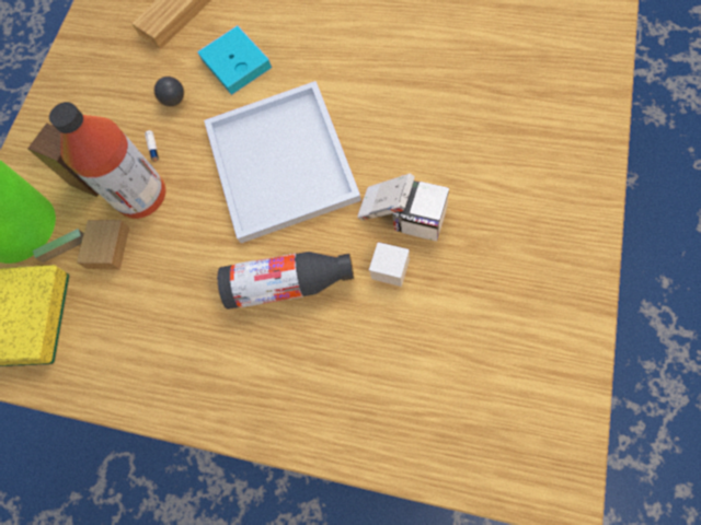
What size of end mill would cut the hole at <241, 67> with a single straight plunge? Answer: approx. 0.018 m
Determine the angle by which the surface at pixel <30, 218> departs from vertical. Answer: approx. 2 degrees
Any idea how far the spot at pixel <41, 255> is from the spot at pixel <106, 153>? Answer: approx. 0.186 m
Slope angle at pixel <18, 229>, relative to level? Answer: approx. 89 degrees
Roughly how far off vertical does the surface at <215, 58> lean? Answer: approx. 90 degrees
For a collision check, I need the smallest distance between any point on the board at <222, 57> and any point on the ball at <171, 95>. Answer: approx. 0.045 m
